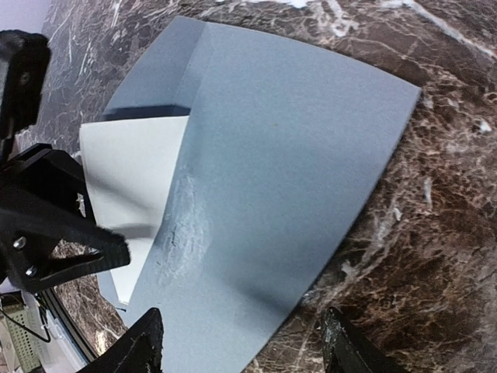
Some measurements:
the grey envelope at [296, 126] approach depth from fingertips: 4.0 cm
side offset from the gripper to the grey envelope at [296, 126]: 2.1 cm right
wrist frame vert delta from the gripper axis to the grey envelope at [296, 126]: 6.5 cm up
